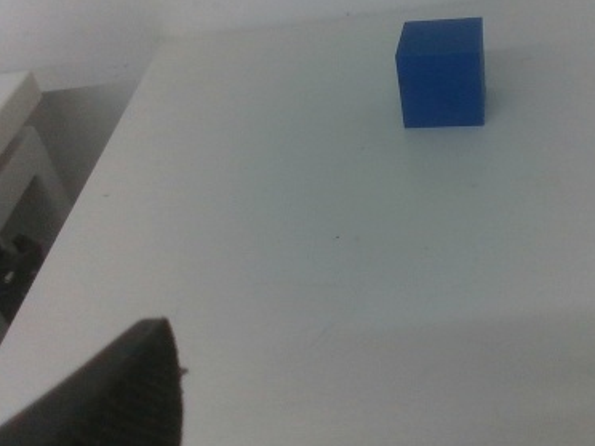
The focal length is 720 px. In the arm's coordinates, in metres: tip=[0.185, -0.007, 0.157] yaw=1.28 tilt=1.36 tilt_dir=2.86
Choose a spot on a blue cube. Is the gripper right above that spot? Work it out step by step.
Blue cube: pixel (442, 74)
Spot straight below the gripper: below the picture
Error right in the picture ~ 0.025 m
Error up in the picture ~ 0.291 m
Picture right, in the arm's axes = (cos(yaw), sin(yaw)) = (cos(1.28), sin(1.28)) = (0.287, 0.958)
Picture up, in the arm's axes = (-sin(yaw), cos(yaw)) = (-0.958, 0.287)
Move = error right * picture right + error up * picture up = 0.025 * (0.287, 0.958) + 0.291 * (-0.958, 0.287) = (-0.272, 0.107) m
Goal = tip + move = (0.185, -0.007) + (-0.272, 0.107) = (-0.087, 0.100) m
Distance to move = sqrt((-0.272)**2 + 0.107**2) = 0.292 m
Lined up (within 0.02 m)? 0.292 >= 0.02, so no
